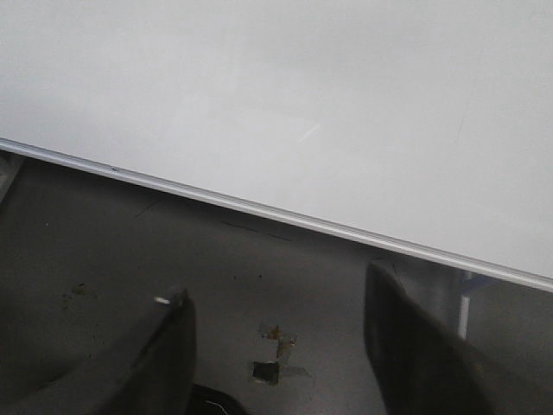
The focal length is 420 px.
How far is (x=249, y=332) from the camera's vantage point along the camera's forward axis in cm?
107.9

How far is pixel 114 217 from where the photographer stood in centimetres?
120.7

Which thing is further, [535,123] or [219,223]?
[219,223]

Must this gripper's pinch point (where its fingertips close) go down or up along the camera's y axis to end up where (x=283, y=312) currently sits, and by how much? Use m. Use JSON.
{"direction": "down", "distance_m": 0.264}

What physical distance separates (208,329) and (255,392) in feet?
0.613

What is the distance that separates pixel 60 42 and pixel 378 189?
1.136 ft

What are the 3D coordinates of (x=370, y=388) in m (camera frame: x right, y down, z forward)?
(0.230, 0.456, 1.025)

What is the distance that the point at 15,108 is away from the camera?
0.485 m

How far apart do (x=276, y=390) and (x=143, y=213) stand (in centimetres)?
59.1

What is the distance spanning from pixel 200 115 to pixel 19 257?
3.248 ft

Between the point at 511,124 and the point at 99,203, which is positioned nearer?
the point at 511,124

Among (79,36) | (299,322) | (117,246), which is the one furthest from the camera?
(117,246)

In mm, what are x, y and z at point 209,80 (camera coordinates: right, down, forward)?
(-61, -111, 406)

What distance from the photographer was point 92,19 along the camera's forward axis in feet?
1.303

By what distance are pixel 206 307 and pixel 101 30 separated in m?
0.832

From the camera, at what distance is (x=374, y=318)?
104 millimetres

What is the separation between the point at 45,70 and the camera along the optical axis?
44.5cm

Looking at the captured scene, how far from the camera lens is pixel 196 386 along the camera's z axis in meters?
1.003

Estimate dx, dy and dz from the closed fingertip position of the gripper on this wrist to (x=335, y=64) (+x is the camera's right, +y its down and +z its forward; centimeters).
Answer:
(5.0, -14.6, 25.1)

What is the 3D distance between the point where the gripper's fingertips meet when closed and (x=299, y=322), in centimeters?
101.4

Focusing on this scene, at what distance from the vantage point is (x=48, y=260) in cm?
116.1

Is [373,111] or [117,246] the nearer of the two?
[373,111]

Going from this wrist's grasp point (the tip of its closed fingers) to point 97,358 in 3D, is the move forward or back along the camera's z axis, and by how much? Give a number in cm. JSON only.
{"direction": "back", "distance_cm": 4.0}

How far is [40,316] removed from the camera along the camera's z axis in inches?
43.44

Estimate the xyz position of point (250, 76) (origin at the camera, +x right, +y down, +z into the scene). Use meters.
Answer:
(-0.022, -0.111, 0.393)

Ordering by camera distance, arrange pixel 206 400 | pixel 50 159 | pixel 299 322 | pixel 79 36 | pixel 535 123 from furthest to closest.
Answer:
pixel 299 322, pixel 206 400, pixel 50 159, pixel 79 36, pixel 535 123

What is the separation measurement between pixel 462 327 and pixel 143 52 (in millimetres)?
980
